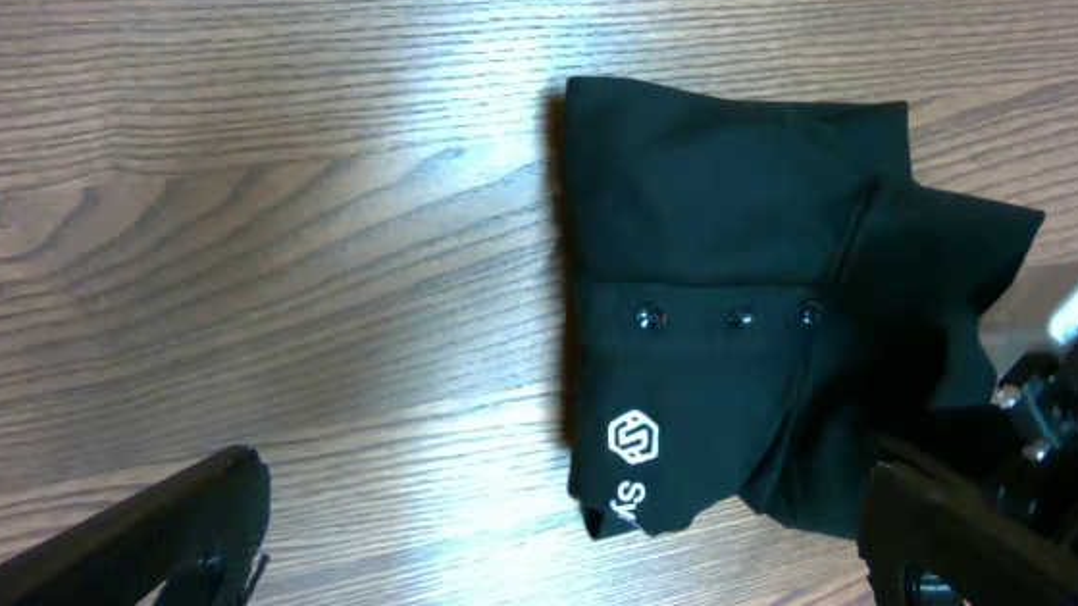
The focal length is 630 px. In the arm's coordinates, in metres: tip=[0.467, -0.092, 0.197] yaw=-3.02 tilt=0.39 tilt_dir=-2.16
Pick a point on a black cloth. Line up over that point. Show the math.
Black cloth: at (790, 277)
Where the gripper would land: (453, 262)
Gap right in the image ~ 0.147 m
Gap up in the image ~ -0.004 m
Image right, in the arm's axes = (cos(yaw), sin(yaw)) = (cos(-3.02), sin(-3.02)) = (-0.993, -0.121)
Image up, in the arm's axes = (-sin(yaw), cos(yaw)) = (0.121, -0.993)
Move = gap right * image right + gap up * image up = 0.147 * (-0.993, -0.121) + (-0.004) * (0.121, -0.993) = (-0.146, -0.014) m
New position = tip + move = (0.467, -0.092) + (-0.146, -0.014) = (0.321, -0.106) m
Length of the move = sqrt((-0.146)**2 + (-0.014)**2) = 0.147 m
Lined up already (within 0.02 m)? 0.147 >= 0.02, so no
